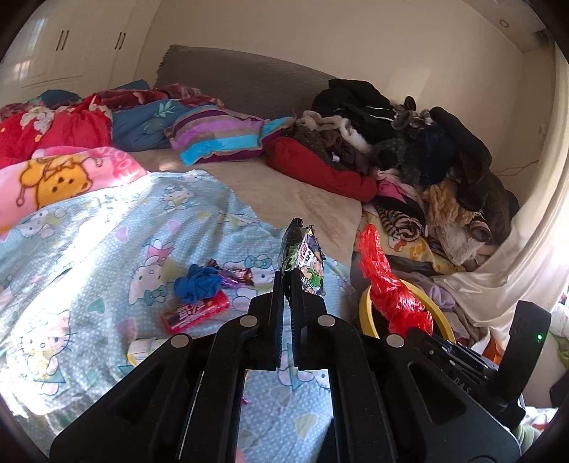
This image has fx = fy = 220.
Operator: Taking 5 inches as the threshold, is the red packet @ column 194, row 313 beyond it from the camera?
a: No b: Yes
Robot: b
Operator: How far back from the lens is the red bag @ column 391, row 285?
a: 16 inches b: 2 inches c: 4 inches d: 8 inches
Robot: d
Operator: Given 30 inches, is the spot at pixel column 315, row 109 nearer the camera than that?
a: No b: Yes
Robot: a
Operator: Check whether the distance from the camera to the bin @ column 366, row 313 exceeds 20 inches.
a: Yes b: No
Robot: b
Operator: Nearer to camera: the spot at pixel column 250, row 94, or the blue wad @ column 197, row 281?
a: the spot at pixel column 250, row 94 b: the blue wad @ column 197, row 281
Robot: b
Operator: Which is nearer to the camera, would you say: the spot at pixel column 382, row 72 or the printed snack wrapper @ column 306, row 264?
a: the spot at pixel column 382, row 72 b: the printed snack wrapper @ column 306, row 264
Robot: b
